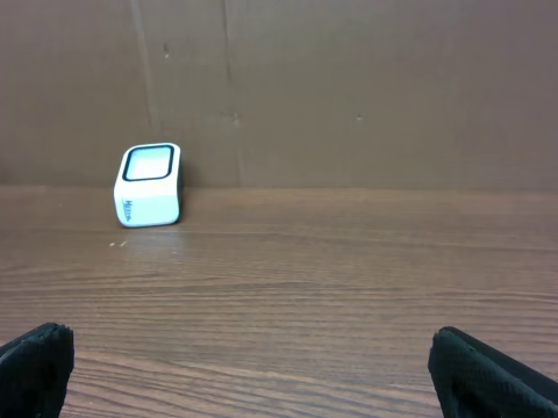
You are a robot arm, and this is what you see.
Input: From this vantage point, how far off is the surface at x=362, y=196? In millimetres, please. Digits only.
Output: 600
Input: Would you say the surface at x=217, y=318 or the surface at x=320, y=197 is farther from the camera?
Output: surface at x=320, y=197
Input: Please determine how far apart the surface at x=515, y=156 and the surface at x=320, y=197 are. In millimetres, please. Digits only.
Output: 288
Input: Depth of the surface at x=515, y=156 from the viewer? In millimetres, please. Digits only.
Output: 572
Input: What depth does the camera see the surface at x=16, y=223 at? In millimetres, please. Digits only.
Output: 563
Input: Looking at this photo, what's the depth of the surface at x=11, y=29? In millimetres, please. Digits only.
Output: 595
